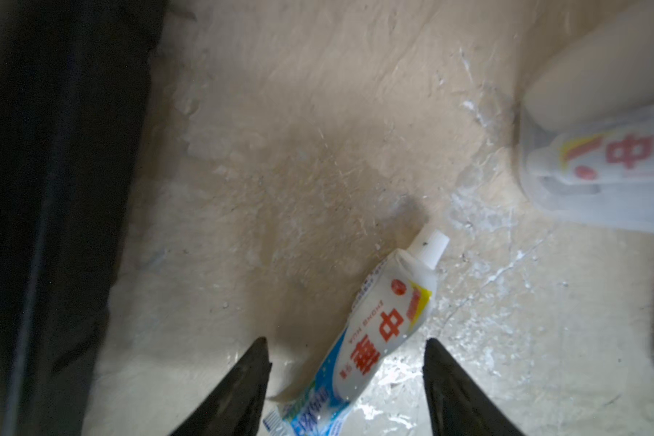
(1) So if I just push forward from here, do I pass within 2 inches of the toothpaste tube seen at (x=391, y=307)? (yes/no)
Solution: Yes
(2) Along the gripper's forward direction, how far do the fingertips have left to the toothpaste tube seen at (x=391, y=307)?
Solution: Approx. 0.3 inches
